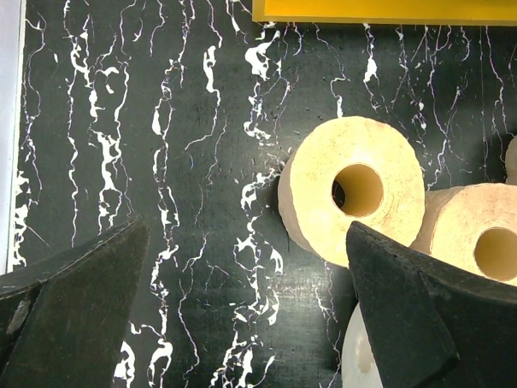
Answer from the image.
> State the lateral offset of the tan roll at (362,153) with respect to the gripper tips.
8.7 centimeters right, more or less.
> In this image, is the loose-sheet roll at (516,161) less than 14 centimeters from the tips of the fingers?
no
> Sideways distance, fingertips to the plain white roll at (359,367)?
From here, 9.8 centimeters right.
